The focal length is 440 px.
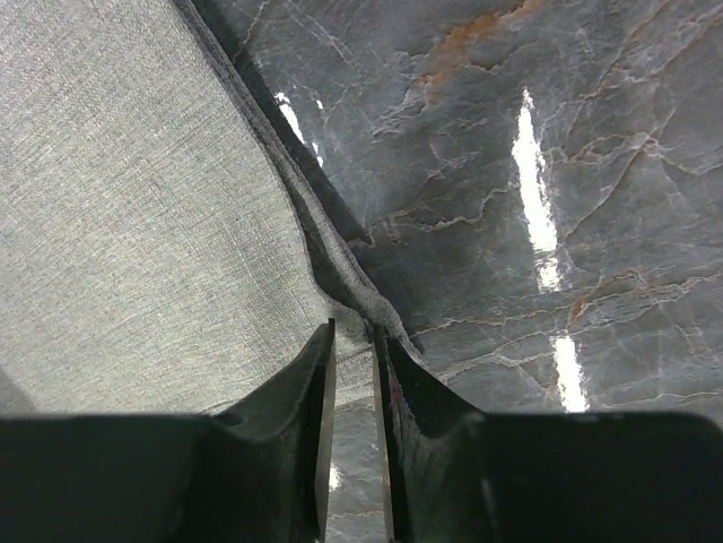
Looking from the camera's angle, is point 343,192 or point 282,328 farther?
point 282,328

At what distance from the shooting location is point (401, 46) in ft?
0.372

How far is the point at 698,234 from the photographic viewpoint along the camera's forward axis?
0.122m

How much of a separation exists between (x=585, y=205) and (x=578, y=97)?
0.098 ft

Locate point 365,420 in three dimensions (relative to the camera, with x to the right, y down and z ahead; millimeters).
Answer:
(3, 63, 189)

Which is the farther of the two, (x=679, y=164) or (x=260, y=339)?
(x=260, y=339)

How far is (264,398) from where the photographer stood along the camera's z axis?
3.38 inches

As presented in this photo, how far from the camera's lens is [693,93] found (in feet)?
0.347

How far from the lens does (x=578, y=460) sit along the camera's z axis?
0.033 metres

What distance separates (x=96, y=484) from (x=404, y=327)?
13.2 cm

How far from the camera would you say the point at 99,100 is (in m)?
0.137

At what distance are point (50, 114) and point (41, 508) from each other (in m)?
0.154

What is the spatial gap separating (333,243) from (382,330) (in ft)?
0.106

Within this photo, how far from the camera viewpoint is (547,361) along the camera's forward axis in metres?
0.154

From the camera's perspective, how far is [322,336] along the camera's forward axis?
13.0cm

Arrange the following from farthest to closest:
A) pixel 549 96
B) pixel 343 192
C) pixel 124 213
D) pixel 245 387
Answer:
pixel 245 387 → pixel 124 213 → pixel 343 192 → pixel 549 96

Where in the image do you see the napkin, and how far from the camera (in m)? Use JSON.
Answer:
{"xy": [136, 204], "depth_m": 0.155}

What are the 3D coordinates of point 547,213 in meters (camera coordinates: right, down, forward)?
(0.055, -0.017, 0.128)
